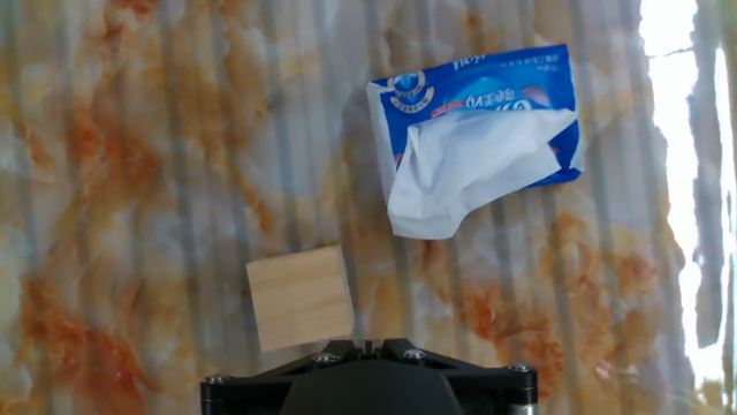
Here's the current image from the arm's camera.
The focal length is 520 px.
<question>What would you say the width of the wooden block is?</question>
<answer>In reality, the wooden block is 2.5 inches wide.</answer>
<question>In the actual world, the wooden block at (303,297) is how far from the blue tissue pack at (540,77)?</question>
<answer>In the real scene, the wooden block at (303,297) and the blue tissue pack at (540,77) are separated by 8.6 inches, point to point.</answer>
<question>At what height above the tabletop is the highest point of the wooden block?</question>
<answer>Measured up from the tabletop, the highest point of the wooden block is at 2.3 inches.</answer>
